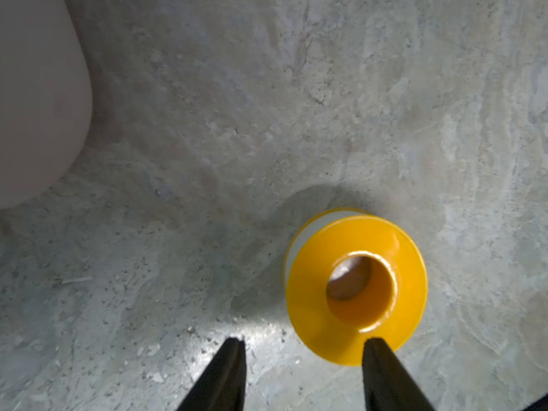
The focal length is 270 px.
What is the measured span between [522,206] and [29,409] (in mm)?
256

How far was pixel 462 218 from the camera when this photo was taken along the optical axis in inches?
5.10

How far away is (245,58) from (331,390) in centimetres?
15.6

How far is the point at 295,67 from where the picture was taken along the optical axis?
4.70 inches

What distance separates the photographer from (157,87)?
0.119 m

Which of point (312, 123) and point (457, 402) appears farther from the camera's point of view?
point (457, 402)

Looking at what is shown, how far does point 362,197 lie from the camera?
12.6 centimetres

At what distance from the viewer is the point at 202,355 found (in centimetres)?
13.4

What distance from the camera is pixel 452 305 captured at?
0.136 m

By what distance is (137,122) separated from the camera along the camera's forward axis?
121mm

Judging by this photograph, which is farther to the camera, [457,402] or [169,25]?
[457,402]

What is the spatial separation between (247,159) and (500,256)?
5.62 inches

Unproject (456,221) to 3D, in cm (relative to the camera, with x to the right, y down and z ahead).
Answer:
(9.4, 0.8, 12.9)

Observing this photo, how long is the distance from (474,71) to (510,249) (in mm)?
91

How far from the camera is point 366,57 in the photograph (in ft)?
0.389

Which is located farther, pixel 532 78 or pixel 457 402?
pixel 457 402

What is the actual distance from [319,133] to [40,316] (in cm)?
14.5

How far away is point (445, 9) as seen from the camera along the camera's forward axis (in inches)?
4.56

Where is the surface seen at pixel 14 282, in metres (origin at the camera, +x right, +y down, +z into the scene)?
(-0.110, 0.031, 0.130)

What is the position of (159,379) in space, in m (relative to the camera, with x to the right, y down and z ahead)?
(-0.052, 0.075, 0.135)
